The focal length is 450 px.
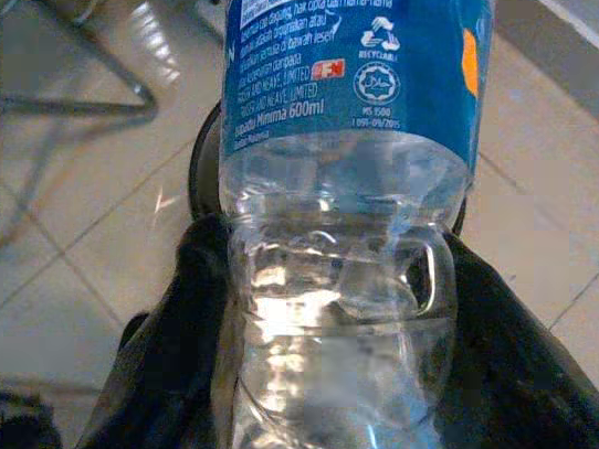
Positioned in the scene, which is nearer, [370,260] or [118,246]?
[370,260]

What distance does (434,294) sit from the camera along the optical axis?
0.073m

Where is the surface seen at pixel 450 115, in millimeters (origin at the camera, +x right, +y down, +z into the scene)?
(24, -18, 72)

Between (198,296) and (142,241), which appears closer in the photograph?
(198,296)

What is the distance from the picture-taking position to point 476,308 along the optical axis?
0.070 metres

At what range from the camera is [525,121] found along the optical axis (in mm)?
686

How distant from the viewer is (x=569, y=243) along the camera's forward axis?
0.662m

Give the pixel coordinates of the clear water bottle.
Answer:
(347, 179)

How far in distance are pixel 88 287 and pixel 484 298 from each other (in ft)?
2.250

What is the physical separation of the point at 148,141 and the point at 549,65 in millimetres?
636

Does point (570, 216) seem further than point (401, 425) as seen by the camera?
Yes

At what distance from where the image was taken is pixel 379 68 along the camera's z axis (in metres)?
0.067

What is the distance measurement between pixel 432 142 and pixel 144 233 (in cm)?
65.2

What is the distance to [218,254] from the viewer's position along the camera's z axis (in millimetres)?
78

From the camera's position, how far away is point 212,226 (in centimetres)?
8.3

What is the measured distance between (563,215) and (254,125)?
2.341 ft

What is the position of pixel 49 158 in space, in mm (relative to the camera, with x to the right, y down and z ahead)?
(-395, -105, 686)

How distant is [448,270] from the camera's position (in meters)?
0.075
